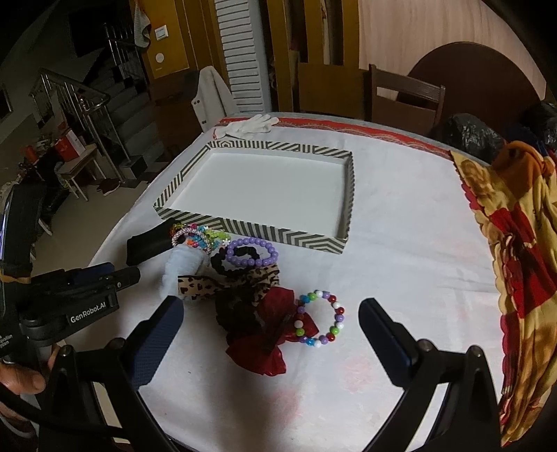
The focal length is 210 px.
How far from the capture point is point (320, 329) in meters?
0.233

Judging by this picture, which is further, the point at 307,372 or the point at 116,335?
the point at 116,335

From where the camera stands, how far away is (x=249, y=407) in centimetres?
18.2

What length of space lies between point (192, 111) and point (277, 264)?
105.9 cm

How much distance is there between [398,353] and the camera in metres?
0.064

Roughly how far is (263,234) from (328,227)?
10.1 cm

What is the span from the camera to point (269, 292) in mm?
239

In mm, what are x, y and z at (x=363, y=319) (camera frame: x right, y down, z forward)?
(50, 44, 100)

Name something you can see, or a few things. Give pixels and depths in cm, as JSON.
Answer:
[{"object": "empty striped tray", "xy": [313, 240], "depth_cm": 28.1}, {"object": "worktop", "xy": [400, 243], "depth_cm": 29.0}]

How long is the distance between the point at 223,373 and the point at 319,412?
120 mm

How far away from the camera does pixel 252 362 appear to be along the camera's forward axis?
196 millimetres

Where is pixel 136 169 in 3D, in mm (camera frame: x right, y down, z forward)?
(-1423, -729, 1885)

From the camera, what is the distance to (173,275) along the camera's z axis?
254 millimetres

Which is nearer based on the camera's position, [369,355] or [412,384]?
[412,384]

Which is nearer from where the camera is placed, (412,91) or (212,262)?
(212,262)

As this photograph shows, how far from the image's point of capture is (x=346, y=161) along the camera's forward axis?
402 millimetres

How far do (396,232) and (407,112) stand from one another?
81.0 centimetres

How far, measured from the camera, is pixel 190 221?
0.341 m
